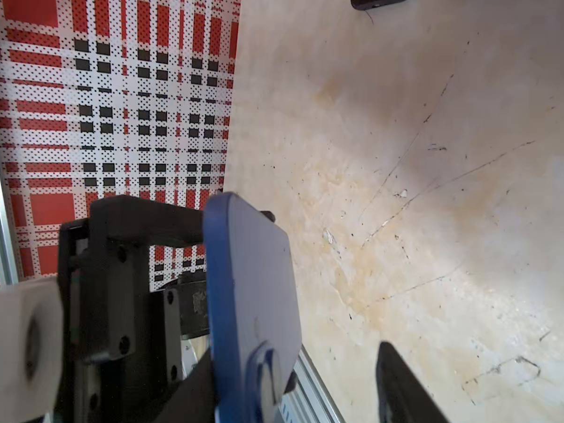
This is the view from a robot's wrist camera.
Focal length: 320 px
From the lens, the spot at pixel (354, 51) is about 29.7 cm away.
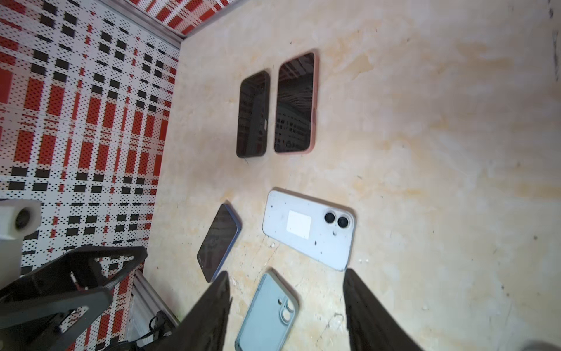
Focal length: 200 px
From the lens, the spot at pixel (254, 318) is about 32.4 cm away.
